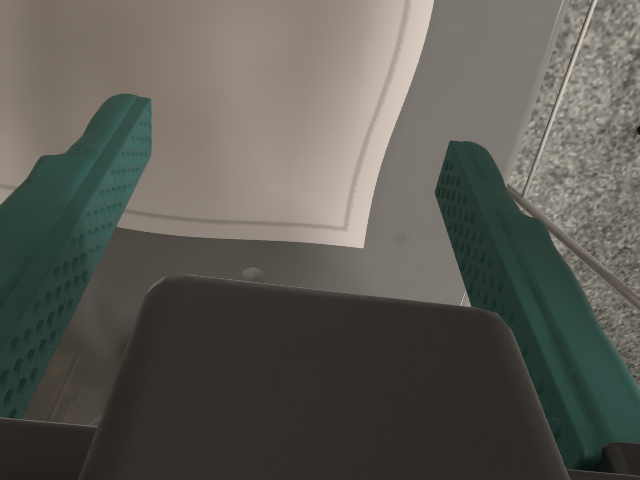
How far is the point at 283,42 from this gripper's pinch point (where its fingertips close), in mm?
147

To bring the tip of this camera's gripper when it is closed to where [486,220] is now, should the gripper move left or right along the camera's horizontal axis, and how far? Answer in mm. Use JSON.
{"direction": "right", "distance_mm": 41}

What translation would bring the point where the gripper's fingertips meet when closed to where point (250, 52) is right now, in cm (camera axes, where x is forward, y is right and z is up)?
(13.1, -2.8, 6.6)

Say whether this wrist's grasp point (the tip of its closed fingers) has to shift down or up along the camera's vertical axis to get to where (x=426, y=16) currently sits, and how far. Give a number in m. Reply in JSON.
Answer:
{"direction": "up", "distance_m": 0.080}

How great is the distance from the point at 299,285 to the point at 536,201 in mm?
1084

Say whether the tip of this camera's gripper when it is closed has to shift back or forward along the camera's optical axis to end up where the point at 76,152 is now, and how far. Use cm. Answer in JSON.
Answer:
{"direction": "back", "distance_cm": 3.9}

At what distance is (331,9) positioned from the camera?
28.7 centimetres

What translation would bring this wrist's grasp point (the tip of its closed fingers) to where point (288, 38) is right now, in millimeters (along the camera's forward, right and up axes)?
(128, -10, 72)

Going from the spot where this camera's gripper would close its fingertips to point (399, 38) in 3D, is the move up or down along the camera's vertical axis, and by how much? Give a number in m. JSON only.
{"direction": "up", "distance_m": 0.072}

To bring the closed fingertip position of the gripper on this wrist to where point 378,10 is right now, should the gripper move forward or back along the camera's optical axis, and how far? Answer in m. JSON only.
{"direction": "forward", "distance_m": 0.121}

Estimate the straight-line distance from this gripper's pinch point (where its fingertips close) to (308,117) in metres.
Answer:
0.15

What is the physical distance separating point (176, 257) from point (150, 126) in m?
0.22

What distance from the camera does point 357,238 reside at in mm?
361

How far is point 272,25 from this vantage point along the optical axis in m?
0.29

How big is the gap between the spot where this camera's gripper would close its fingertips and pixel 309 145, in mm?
162

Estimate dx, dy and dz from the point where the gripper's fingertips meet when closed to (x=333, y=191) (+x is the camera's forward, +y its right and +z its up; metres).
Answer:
(0.176, 0.013, 0.002)

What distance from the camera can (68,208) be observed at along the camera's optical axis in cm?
11.2

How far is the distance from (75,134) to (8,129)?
34 millimetres

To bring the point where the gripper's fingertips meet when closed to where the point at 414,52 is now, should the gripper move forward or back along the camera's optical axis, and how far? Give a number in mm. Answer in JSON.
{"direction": "forward", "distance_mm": 132}

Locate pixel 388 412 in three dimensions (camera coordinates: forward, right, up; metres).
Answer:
(0.041, 0.005, -0.012)
